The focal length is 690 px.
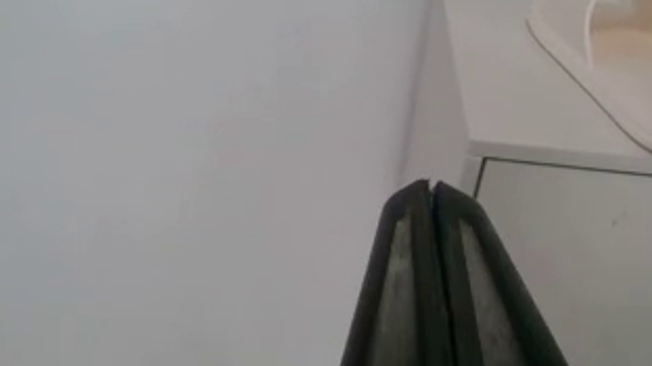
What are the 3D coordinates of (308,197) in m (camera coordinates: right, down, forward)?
(-0.019, 0.018, 0.789)

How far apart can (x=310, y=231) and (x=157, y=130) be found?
0.681ft

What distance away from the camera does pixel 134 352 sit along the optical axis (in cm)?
96.1

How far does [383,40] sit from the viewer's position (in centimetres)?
67.9

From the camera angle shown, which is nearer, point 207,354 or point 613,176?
point 613,176

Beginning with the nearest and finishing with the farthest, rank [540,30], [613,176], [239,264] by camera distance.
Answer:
1. [613,176]
2. [540,30]
3. [239,264]

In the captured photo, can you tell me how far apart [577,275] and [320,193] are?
1.306 ft

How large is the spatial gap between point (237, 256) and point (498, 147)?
0.53 meters

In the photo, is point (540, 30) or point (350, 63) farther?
point (350, 63)

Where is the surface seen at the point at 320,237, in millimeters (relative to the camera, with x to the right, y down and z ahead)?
(-5, 67, 823)

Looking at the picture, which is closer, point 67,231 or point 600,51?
point 600,51

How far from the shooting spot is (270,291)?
878 mm

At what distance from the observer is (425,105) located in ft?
1.93

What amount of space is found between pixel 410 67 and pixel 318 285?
1.044 feet

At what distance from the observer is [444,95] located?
0.49 meters

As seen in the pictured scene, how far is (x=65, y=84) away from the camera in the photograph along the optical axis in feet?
2.38

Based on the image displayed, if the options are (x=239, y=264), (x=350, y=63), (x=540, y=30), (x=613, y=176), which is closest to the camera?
(x=613, y=176)

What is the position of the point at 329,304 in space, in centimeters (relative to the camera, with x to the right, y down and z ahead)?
(0.5, 16.0, 88.7)

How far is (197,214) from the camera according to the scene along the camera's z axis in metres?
0.81

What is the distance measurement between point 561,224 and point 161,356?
0.70 m

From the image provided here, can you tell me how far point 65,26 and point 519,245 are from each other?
1.638ft

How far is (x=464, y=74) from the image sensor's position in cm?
43.7

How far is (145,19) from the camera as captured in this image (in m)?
0.68
